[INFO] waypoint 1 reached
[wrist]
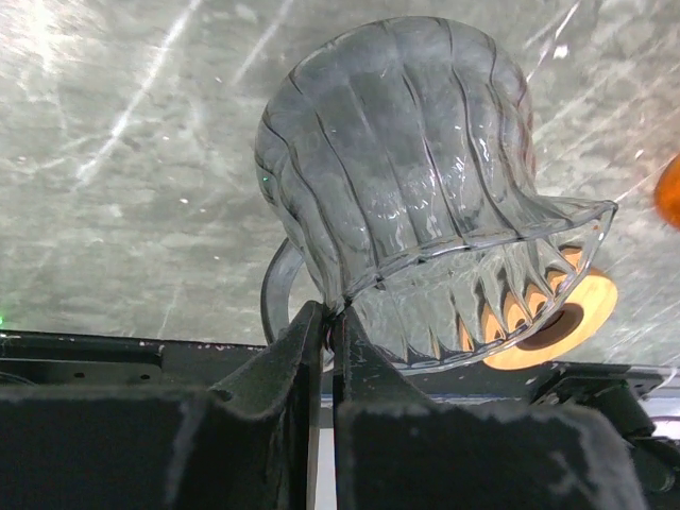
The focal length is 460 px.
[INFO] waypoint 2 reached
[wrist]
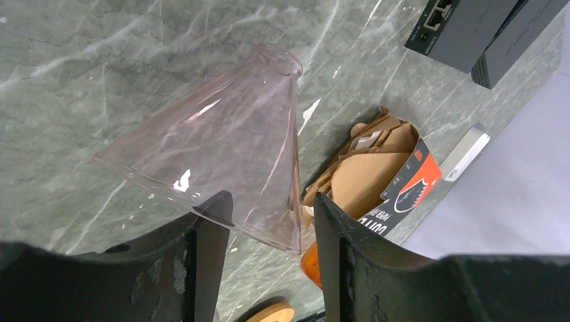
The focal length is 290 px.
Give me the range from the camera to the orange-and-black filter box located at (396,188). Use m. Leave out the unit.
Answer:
0.297
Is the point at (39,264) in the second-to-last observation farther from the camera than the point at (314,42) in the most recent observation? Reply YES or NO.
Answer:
YES
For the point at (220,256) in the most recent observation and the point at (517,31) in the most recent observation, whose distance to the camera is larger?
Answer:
point at (517,31) in the most recent observation
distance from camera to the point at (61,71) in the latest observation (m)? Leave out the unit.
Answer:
0.130
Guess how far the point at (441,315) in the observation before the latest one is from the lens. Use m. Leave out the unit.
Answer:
0.161
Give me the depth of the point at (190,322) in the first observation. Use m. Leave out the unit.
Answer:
0.308
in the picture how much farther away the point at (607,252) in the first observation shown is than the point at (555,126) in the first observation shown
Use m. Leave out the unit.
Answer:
0.100
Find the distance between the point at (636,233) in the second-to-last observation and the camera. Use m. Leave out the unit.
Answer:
0.357
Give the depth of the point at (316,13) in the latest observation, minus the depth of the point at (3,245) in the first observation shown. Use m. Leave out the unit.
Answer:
-0.049
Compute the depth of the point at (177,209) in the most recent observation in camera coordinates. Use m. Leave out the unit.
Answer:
0.221
